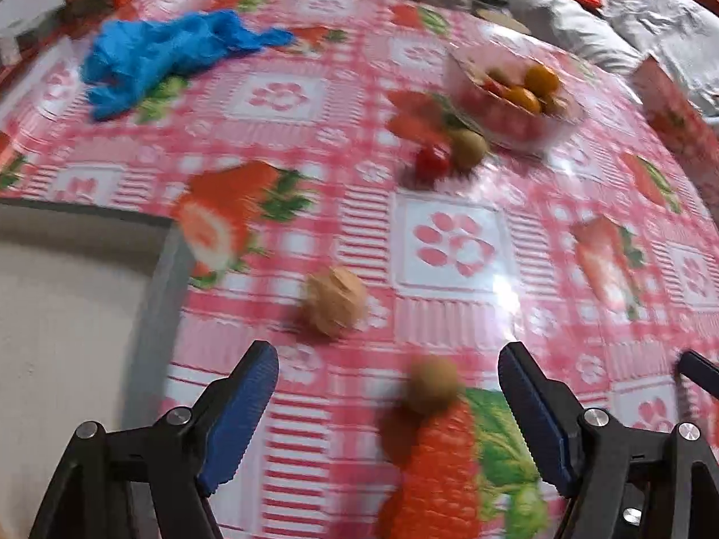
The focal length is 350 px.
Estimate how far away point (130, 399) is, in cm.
9.1
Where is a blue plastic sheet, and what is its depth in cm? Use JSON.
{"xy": [133, 55], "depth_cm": 22.5}
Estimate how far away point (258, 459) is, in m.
0.12
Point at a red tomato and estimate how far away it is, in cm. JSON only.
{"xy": [433, 160], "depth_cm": 20.8}
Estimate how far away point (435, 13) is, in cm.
41.2
